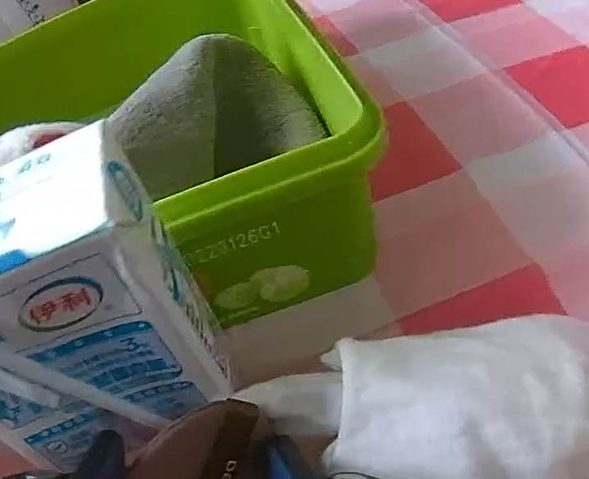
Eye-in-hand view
How far apart are the spot at pixel (x=323, y=401) and the spot at pixel (x=373, y=84) in real space, point to point?
A. 32cm
B. 19cm
Answer: B
Can you measure the spot at pixel (x=527, y=213) to the spot at pixel (x=112, y=235)?
A. 9cm
B. 16cm
C. 5cm
Answer: B
please estimate depth for the spot at pixel (x=279, y=296)
A. 11cm
B. 21cm
C. 66cm
D. 37cm
Answer: B
How do the spot at pixel (x=527, y=213) and the spot at pixel (x=315, y=202) compare, which is closer to the camera?
A. the spot at pixel (x=315, y=202)
B. the spot at pixel (x=527, y=213)
Answer: A
